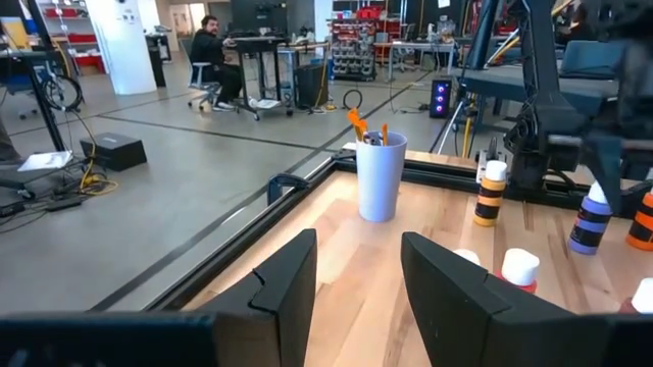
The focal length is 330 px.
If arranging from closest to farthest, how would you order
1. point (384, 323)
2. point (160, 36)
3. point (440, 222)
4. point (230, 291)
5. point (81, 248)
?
1. point (230, 291)
2. point (384, 323)
3. point (440, 222)
4. point (81, 248)
5. point (160, 36)

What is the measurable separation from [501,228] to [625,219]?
0.206 meters

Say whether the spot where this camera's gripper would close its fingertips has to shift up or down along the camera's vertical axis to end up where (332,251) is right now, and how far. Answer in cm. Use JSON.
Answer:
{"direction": "down", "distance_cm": 7.1}

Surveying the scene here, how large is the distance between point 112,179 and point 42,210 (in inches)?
20.18

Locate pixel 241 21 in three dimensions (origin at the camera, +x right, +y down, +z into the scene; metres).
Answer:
(-1.007, -1.883, 3.753)

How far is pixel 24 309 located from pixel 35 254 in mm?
480

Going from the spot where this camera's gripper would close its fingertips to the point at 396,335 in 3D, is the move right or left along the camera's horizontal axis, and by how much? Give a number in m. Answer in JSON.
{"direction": "right", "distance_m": 0.058}

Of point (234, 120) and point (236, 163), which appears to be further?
point (234, 120)

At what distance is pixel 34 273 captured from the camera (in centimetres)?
166.7

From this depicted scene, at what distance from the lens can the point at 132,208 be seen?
2.249 meters

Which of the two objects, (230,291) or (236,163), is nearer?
(230,291)

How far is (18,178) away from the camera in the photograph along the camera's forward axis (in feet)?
7.878

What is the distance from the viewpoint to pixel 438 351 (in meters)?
0.079

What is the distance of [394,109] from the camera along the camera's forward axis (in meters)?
4.416

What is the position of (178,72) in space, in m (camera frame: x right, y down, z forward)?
(-2.803, -2.107, 6.083)

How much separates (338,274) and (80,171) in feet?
10.173

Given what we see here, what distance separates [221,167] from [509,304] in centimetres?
294.8

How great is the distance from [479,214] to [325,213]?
0.791ft

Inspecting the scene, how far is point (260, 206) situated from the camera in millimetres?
2247

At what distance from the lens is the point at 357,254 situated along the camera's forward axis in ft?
1.485

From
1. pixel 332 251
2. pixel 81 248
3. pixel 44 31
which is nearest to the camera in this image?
pixel 332 251

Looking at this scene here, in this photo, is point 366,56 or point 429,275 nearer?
point 429,275

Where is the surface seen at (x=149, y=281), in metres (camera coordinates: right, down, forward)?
(-0.879, 0.466, 1.603)

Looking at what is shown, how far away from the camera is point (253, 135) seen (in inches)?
143.08

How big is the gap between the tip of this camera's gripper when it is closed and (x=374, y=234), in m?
0.394

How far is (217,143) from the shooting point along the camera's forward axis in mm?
3405

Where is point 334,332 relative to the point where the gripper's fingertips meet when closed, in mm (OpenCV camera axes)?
(-5, 131, 229)
